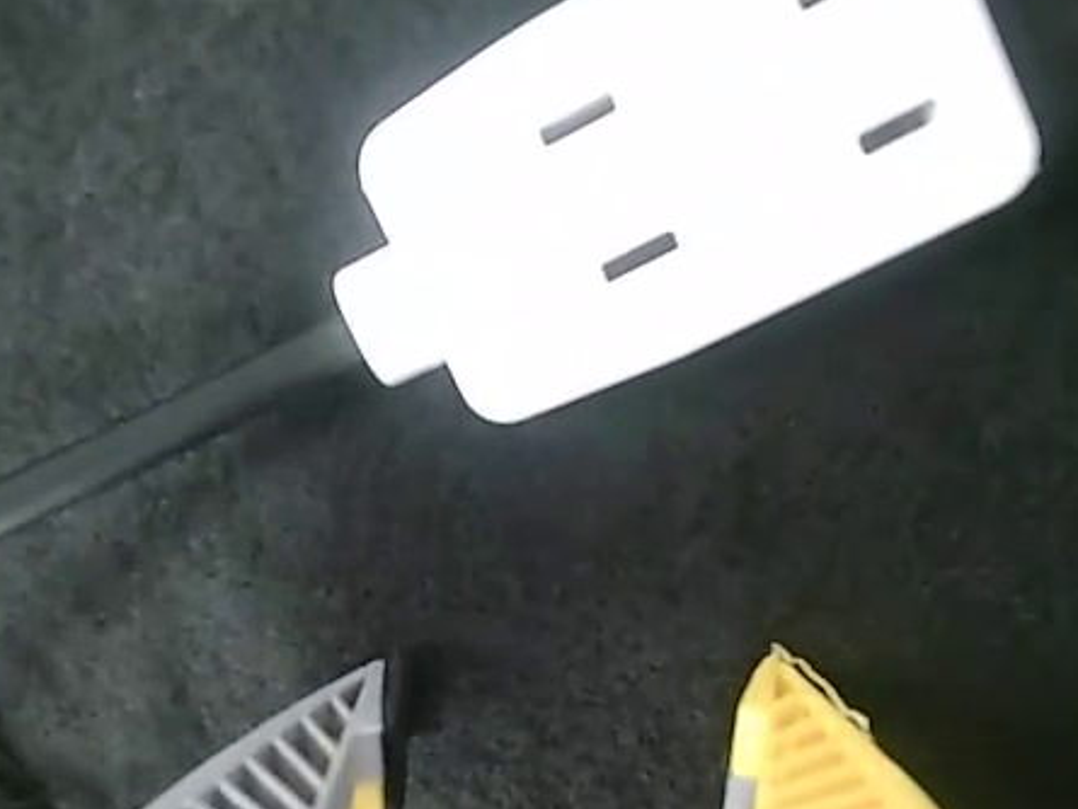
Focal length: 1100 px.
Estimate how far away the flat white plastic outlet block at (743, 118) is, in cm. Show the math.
Real size ≈ 5.7 cm
Endpoints: (339, 309), (984, 6)
Size in the image = √((984 - 339)² + (309 - 6)²) = 713 px
Depth = focal length · real size / size in the image = 1100 · 5.7 / 713 = 8.8 cm
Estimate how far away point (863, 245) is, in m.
0.091
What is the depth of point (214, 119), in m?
0.115
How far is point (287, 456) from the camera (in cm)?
12.3
